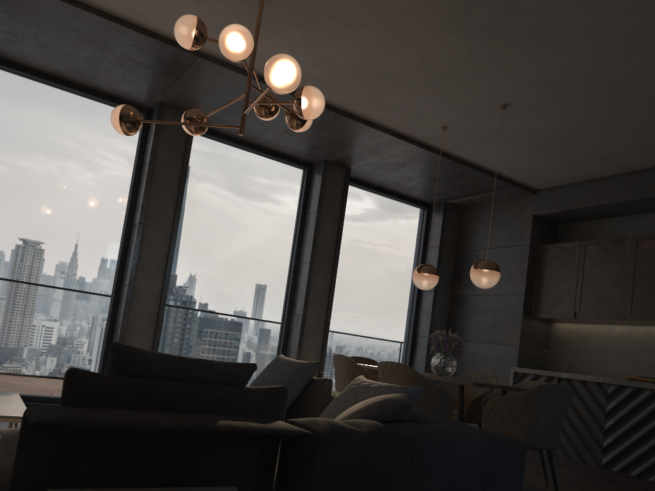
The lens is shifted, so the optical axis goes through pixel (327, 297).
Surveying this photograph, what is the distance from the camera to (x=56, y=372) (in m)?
5.24

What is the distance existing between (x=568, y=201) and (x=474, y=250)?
4.58 ft

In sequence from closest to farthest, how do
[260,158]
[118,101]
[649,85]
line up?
1. [649,85]
2. [118,101]
3. [260,158]

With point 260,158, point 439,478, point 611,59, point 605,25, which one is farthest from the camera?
point 260,158

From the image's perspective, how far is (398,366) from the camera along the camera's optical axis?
3.97 m

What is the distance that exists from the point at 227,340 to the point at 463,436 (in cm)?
417

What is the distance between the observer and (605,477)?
17.6ft

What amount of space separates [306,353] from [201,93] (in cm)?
292

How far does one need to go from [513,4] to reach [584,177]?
3.16 meters

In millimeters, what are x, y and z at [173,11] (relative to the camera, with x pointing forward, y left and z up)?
(3964, 1084, 2008)

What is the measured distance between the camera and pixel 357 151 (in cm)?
608

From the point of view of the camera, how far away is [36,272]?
5.15 meters

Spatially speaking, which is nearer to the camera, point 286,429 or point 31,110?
point 286,429

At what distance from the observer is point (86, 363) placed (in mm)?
5377

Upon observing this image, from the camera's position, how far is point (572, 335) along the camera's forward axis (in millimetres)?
6508

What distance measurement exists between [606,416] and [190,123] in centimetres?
460

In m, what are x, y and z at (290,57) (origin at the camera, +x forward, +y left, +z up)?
(2.76, 0.18, 1.18)

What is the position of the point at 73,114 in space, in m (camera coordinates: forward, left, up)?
(5.33, 2.40, 1.73)

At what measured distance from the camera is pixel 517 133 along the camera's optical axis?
5.19 m

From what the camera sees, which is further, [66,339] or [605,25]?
[66,339]

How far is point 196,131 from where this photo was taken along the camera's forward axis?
3932 mm

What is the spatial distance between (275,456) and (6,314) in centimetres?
400

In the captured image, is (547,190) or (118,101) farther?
(547,190)
